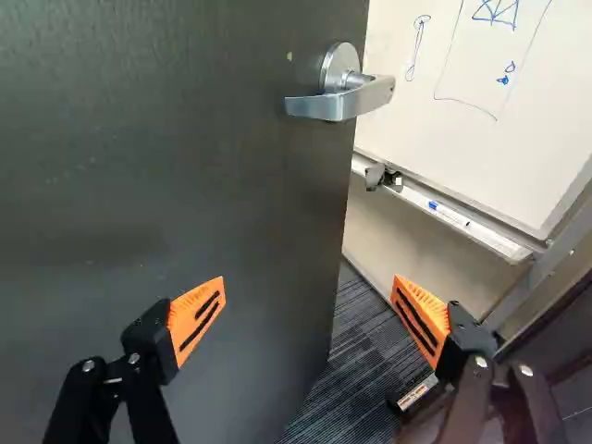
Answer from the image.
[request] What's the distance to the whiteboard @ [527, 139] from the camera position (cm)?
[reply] Maybe 44.9 cm.
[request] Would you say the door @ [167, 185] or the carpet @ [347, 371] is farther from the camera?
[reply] It's the carpet.
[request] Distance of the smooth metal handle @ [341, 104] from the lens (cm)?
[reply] Depth: 20.3 cm.
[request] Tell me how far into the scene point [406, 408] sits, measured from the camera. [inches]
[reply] Roughly 29.8 in from the viewpoint.
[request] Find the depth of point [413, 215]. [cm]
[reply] I'd estimate 96.2 cm.
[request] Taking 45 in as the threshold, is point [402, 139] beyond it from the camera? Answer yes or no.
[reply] No.
